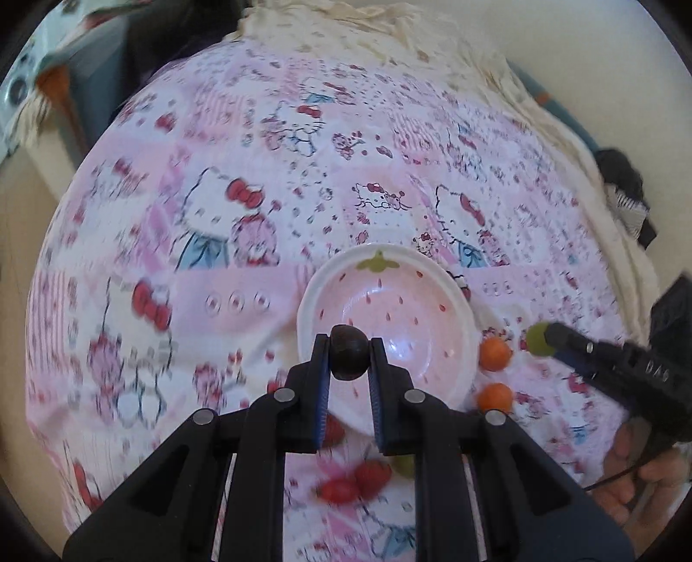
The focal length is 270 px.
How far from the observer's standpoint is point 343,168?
0.341 metres

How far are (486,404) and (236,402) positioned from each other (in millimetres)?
255

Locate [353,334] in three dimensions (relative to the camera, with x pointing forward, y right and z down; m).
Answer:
(0.118, 0.003, 0.025)

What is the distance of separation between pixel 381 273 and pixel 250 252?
0.141 m

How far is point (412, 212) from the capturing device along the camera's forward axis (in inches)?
13.08

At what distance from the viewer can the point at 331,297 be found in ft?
0.848

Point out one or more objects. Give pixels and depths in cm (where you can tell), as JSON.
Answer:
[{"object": "pink strawberry-print bowl", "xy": [437, 302], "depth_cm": 29.9}, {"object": "cream blanket", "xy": [389, 34]}, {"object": "dark plum", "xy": [348, 357], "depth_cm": 11.1}, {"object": "pink Hello Kitty sheet", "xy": [225, 241], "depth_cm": 23.0}]

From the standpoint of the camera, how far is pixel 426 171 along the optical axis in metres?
0.383

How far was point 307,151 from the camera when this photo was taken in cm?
33.0

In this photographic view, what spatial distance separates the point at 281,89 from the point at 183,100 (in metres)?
0.194

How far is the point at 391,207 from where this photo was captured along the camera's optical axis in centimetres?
33.0

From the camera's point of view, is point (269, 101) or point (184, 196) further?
point (269, 101)

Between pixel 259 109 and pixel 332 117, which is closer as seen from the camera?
pixel 259 109

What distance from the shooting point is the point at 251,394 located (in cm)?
20.0

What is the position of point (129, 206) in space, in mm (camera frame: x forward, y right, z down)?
(196, -221, -72)

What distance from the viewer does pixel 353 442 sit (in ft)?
0.681

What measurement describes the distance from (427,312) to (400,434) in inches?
9.55

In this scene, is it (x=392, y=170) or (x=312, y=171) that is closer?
(x=312, y=171)
